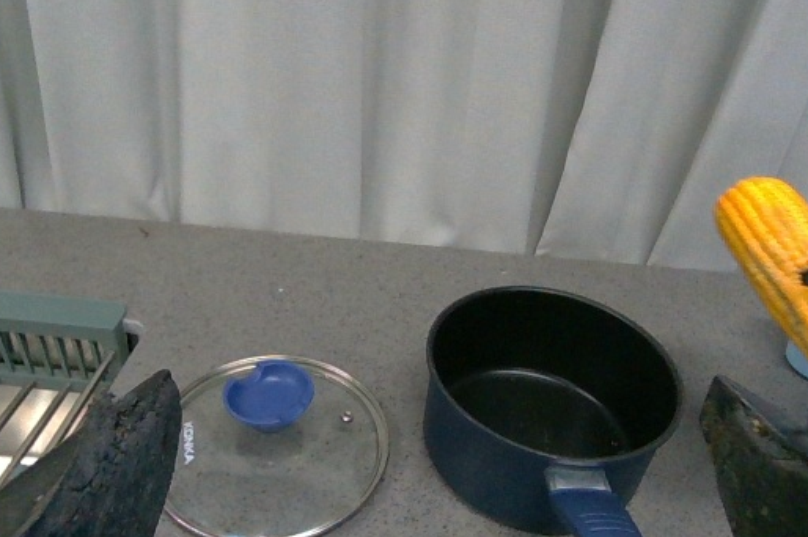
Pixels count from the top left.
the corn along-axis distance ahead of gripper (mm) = 216
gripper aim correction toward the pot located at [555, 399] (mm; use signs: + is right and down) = 133, 268
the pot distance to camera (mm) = 503
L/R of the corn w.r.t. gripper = right
